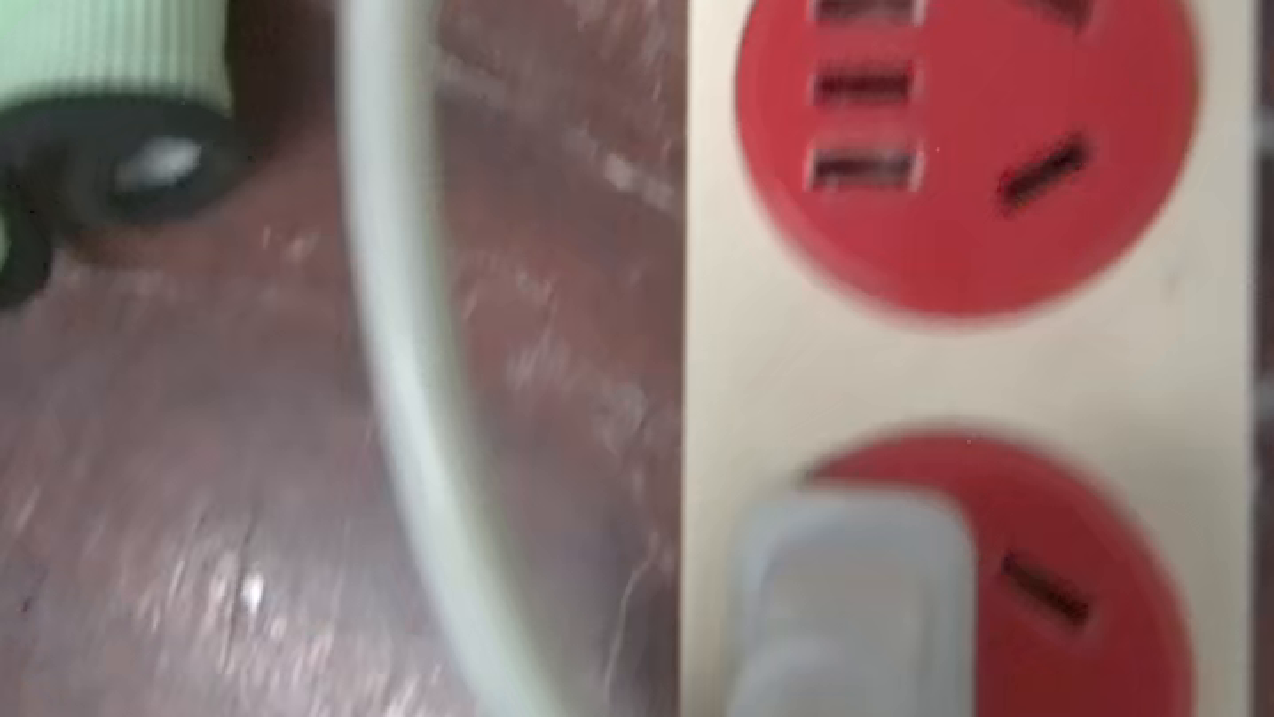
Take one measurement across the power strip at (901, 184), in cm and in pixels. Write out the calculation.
Actual size ≈ 4.5 cm
Opposite edges: (688, 182), (1253, 188)
Apparent size = √((1253 − 688)² + (188 − 182)²) = 565 px
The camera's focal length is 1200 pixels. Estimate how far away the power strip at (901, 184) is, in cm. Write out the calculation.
Distance = focal length × actual size ÷ apparent size = 1200 × 4.5 ÷ 565 = 9.6 cm
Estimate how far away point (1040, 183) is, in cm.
9.7
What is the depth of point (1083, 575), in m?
0.095
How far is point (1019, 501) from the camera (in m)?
0.097
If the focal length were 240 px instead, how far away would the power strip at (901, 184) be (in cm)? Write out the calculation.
Distance = focal length × actual size ÷ apparent size = 240 × 4.5 ÷ 565 = 1.9 cm
